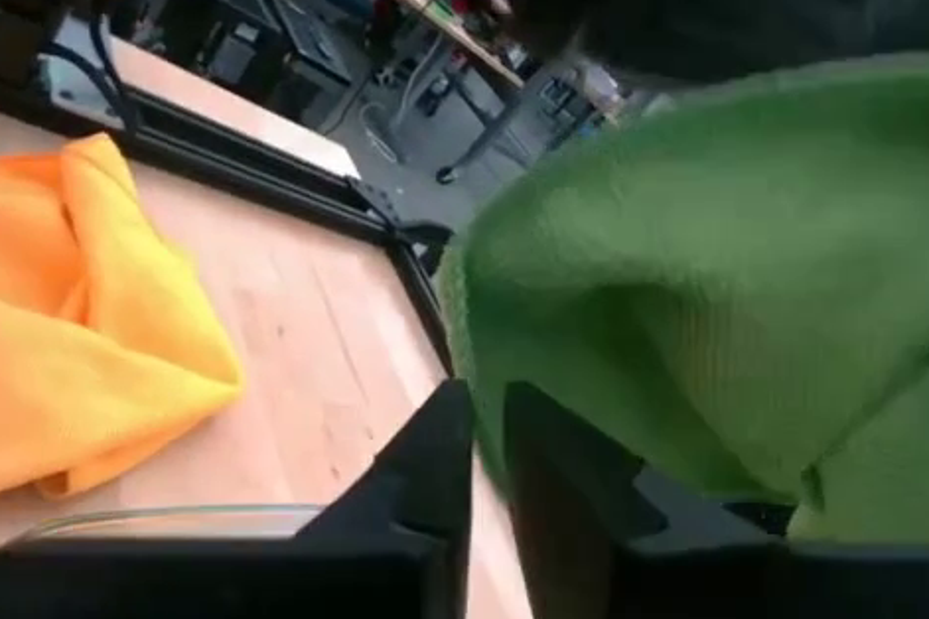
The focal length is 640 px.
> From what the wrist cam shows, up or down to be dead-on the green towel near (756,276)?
up
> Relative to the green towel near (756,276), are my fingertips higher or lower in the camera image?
lower
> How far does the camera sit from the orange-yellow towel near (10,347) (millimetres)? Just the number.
272
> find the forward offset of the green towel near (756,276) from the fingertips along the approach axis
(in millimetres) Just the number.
8
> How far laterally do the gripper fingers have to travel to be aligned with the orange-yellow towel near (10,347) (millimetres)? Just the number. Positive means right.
-188
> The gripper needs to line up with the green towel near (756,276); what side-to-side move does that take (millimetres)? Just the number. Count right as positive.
46
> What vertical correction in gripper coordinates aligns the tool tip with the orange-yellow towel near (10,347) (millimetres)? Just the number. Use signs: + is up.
-62
